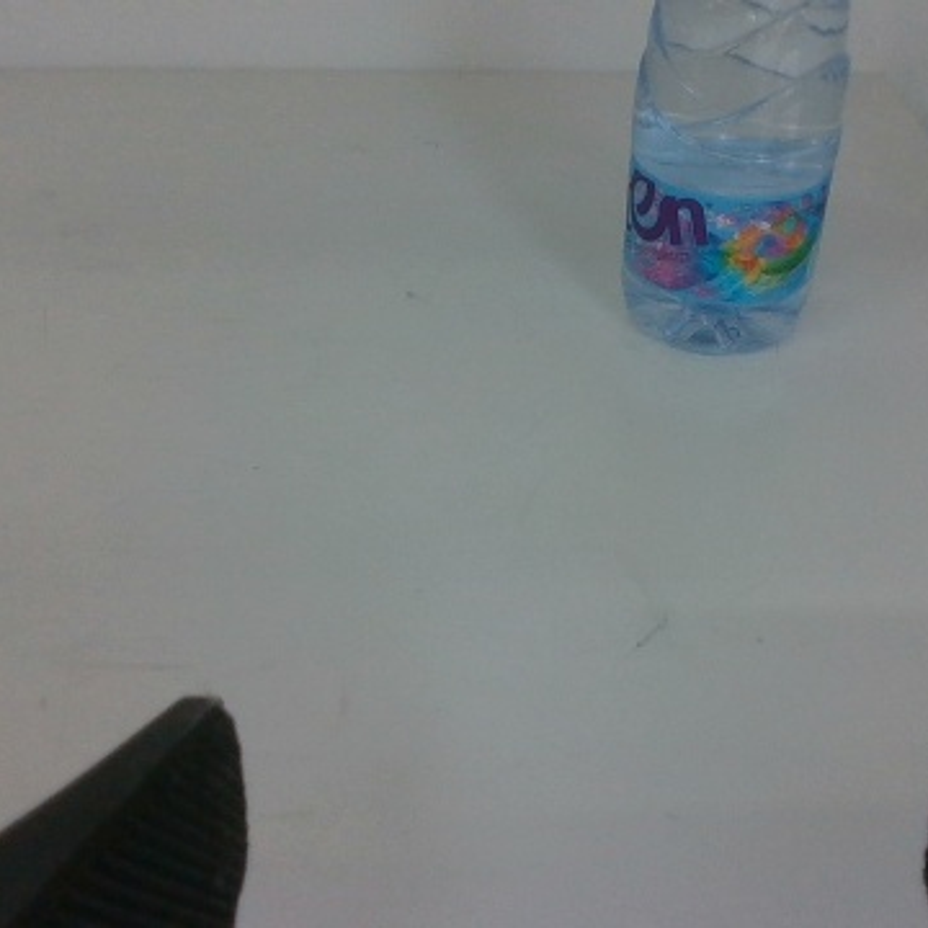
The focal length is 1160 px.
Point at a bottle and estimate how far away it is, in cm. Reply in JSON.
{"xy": [743, 76], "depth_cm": 34.0}
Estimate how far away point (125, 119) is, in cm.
54.2
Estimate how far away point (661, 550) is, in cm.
32.4
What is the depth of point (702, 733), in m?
0.28
